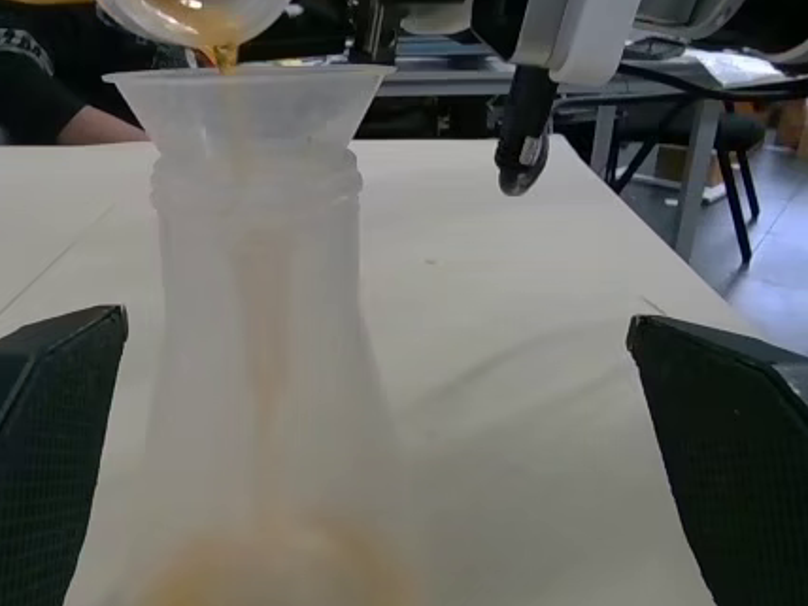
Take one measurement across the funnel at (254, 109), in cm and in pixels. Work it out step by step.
True span ≈ 4.5 cm
Opposite edges: (136, 115), (368, 105)
Span in pixels = √((368 − 136)² + (115 − 105)²) = 232 px
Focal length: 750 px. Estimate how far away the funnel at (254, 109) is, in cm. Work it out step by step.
Depth = focal length × true span ÷ span in pixels = 750 × 4.5 ÷ 232 = 14.5 cm
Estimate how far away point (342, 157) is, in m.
0.148
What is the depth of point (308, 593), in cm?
21.2
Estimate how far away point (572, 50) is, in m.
0.164
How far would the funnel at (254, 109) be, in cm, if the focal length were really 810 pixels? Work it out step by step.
Depth = focal length × true span ÷ span in pixels = 810 × 4.5 ÷ 232 = 15.7 cm
